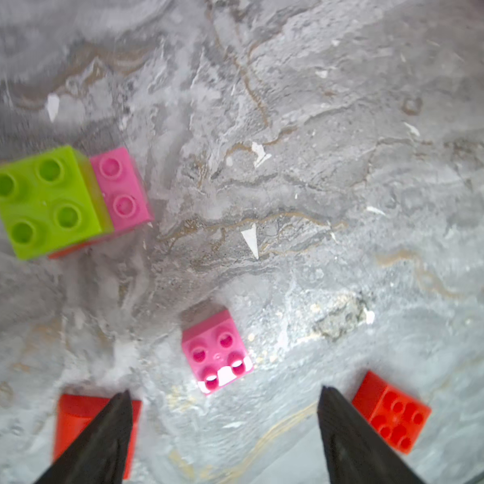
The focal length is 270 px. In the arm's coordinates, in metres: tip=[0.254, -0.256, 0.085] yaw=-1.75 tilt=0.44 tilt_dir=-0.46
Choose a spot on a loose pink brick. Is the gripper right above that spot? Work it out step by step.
Loose pink brick: at (217, 352)
Going straight down, the gripper lands at: (213, 344)
Gap right in the image ≈ 0.002 m
Gap up in the image ≈ -0.006 m
Image right, in the arm's axes = (cos(yaw), sin(yaw)) = (cos(-1.75), sin(-1.75)) = (-0.178, -0.984)
Image up, in the arm's axes = (-sin(yaw), cos(yaw)) = (0.984, -0.178)
Move = gap right * image right + gap up * image up = 0.002 * (-0.178, -0.984) + (-0.006) * (0.984, -0.178) = (-0.006, -0.001) m
New position = tip + move = (0.254, -0.256) + (-0.006, -0.001) = (0.248, -0.257) m
Length of the move = sqrt((-0.006)^2 + (-0.001)^2) = 0.006 m
Lined up (within 0.02 m)? 0.006 < 0.02, so yes
